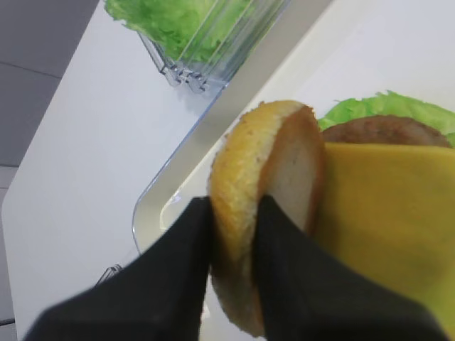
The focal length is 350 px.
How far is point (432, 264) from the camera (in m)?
0.142
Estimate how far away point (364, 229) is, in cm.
16.1
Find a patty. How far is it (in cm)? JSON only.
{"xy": [383, 131], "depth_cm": 15.9}
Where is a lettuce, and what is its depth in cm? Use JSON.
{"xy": [383, 107], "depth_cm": 18.4}
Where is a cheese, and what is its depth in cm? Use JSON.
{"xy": [391, 219], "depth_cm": 15.4}
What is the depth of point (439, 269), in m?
0.140
